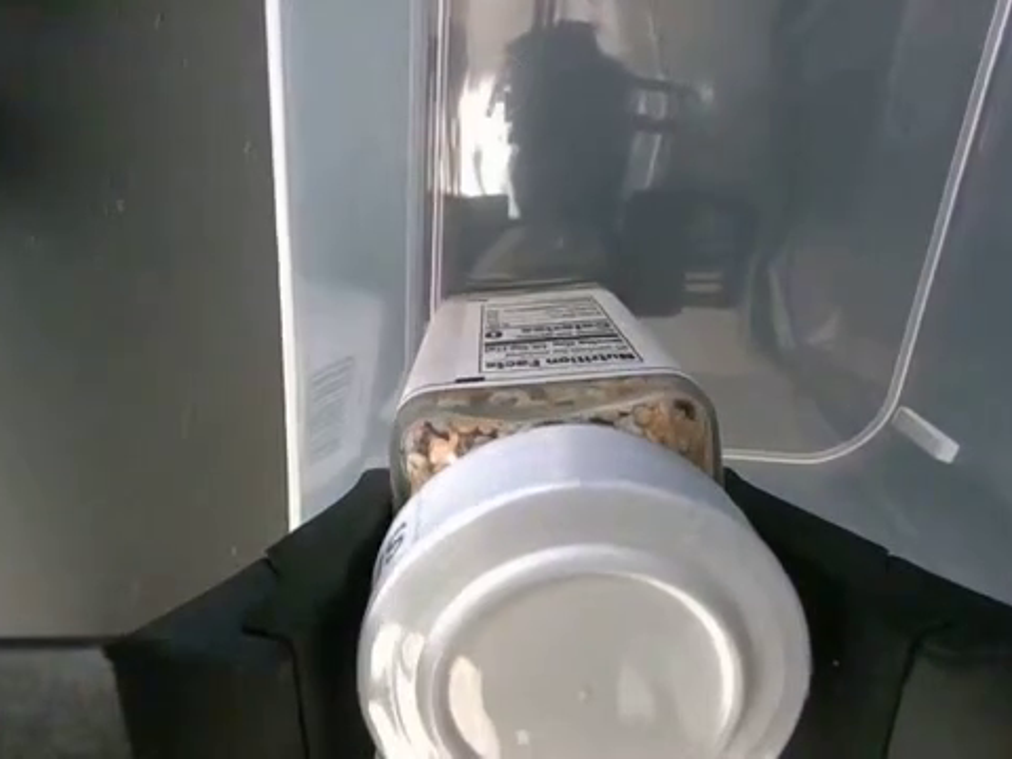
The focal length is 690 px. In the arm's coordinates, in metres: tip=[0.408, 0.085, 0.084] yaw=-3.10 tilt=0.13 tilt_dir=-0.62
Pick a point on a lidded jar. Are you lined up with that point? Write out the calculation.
Lidded jar: at (582, 551)
Where the gripper would land: (547, 505)
Error right in the image ≈ 0.004 m
Error up in the image ≈ 0.017 m, after correcting for the viewing angle (in raw pixels, the point is below the landing spot)
Image right, in the arm's axes = (cos(yaw), sin(yaw)) = (cos(-3.10), sin(-3.10)) = (-0.999, -0.042)
Image up, in the arm's axes = (-sin(yaw), cos(yaw)) = (0.042, -0.999)
Move = error right * image right + error up * image up = 0.004 * (-0.999, -0.042) + 0.017 * (0.042, -0.999) = (-0.003, -0.017) m
New position = tip + move = (0.408, 0.085) + (-0.003, -0.017) = (0.405, 0.068) m
Distance to move = sqrt((-0.003)^2 + (-0.017)^2) = 0.017 m
Lined up (within 0.02 m)? 0.017 < 0.02, so yes
